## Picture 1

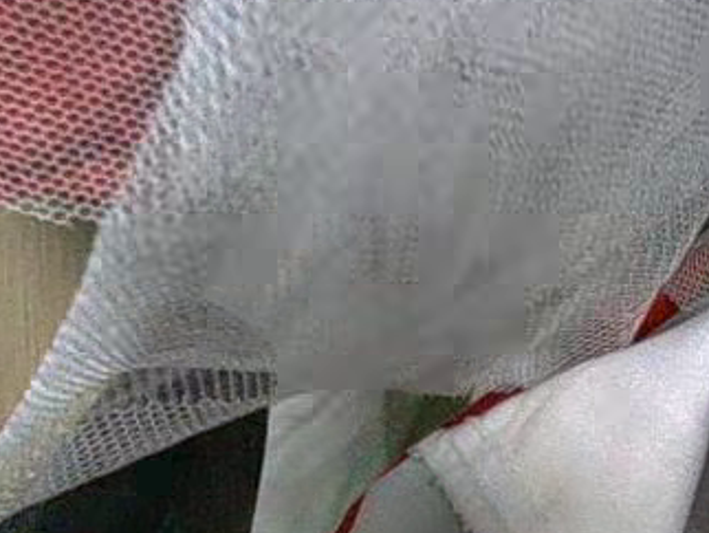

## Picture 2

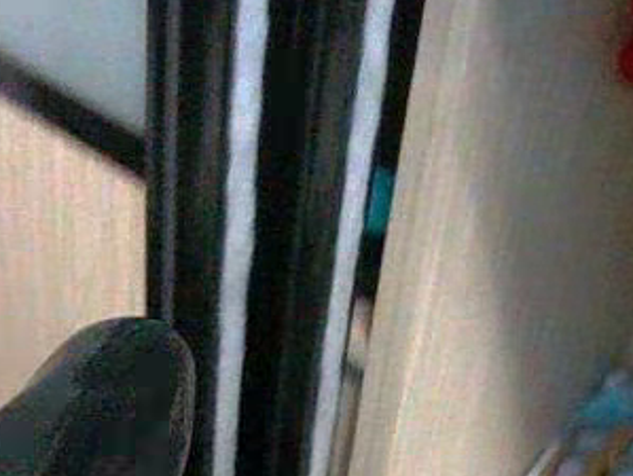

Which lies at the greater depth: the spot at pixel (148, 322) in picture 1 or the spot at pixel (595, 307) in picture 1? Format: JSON {"answer": "spot at pixel (595, 307) in picture 1"}
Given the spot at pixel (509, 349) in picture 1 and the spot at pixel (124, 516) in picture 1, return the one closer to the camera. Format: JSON {"answer": "spot at pixel (124, 516) in picture 1"}
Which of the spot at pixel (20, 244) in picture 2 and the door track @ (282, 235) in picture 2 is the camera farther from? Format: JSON {"answer": "spot at pixel (20, 244) in picture 2"}
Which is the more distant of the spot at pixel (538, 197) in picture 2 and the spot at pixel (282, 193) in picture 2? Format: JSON {"answer": "spot at pixel (538, 197) in picture 2"}
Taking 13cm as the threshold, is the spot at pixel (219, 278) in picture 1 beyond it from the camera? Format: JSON {"answer": false}
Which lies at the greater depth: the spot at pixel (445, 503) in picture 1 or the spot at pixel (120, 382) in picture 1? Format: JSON {"answer": "spot at pixel (445, 503) in picture 1"}
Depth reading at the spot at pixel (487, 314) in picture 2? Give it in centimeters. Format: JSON {"answer_cm": 52.8}
